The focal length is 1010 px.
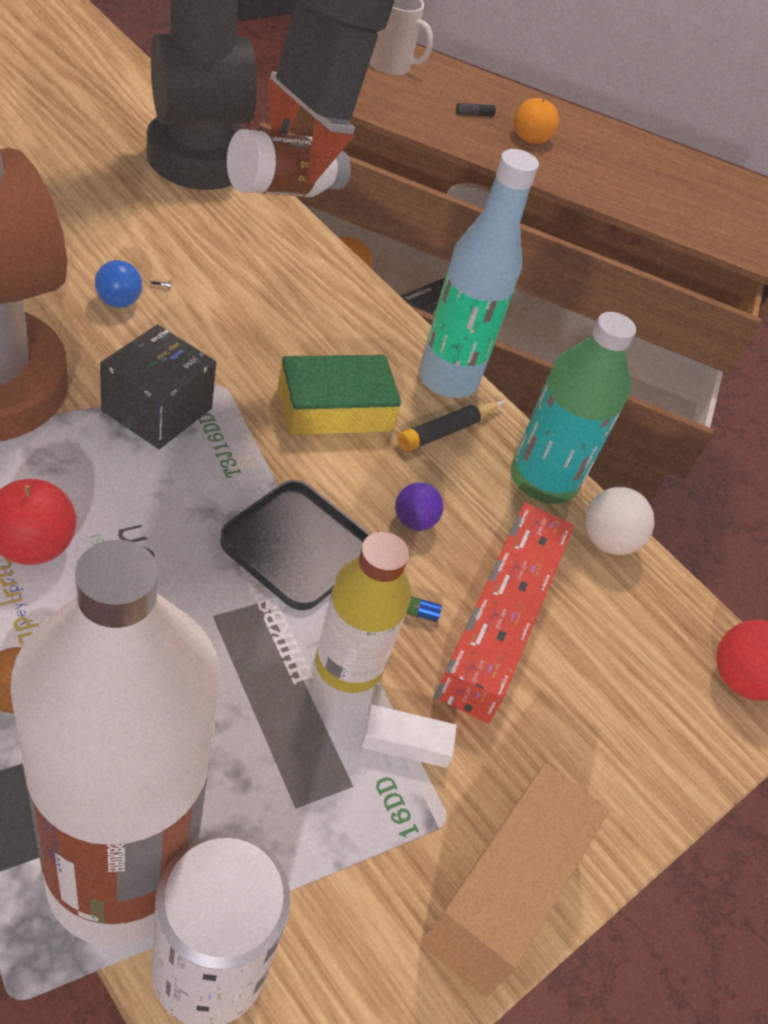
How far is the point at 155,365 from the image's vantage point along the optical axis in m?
0.812

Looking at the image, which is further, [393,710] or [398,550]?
[393,710]

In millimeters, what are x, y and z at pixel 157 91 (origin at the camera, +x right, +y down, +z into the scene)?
(-232, -431, 1032)

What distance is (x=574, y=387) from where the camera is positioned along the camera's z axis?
788 millimetres

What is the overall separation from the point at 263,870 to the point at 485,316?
52.6cm

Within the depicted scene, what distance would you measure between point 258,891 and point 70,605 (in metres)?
0.191

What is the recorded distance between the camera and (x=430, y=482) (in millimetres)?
868

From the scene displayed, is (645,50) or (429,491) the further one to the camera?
(645,50)

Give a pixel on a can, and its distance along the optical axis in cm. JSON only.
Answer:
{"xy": [217, 927], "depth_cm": 48.5}

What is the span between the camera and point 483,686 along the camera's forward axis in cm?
70.1

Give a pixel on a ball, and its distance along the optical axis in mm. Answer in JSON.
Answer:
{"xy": [118, 283], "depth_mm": 901}

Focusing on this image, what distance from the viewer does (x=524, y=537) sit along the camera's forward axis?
2.614 feet

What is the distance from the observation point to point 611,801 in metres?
0.707

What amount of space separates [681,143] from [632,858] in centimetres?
283.2

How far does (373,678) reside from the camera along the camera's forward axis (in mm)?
714

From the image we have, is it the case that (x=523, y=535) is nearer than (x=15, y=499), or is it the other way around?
(x=15, y=499)

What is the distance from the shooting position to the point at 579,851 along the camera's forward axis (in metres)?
0.611

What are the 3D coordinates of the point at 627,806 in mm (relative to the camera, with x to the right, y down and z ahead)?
(171, 207, 707)

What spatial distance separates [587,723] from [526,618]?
90mm
